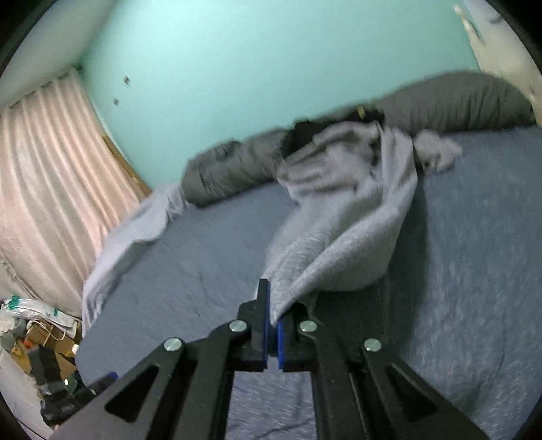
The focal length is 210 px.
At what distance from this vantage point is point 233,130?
1.172m

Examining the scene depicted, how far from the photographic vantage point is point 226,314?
0.423m

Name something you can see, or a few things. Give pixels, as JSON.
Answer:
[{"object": "grey garment", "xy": [342, 237]}]

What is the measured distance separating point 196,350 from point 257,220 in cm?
63.1

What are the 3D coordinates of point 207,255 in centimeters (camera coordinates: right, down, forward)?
(-21.3, 8.1, 67.8)

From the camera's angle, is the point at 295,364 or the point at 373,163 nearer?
the point at 295,364

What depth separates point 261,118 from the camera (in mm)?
1075

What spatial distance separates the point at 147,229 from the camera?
1.119m

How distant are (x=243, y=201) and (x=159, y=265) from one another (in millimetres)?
468

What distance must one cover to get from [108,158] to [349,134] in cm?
201.9

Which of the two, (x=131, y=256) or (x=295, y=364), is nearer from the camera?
(x=295, y=364)

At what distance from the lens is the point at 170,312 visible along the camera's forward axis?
1.708 ft

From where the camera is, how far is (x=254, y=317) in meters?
0.092

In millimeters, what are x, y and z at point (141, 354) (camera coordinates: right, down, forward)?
(-359, 343, 421)

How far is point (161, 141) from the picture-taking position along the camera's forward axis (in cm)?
139.4

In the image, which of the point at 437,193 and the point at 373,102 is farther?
the point at 373,102

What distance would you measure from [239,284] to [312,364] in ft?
1.412

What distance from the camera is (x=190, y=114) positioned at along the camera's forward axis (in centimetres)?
117.5
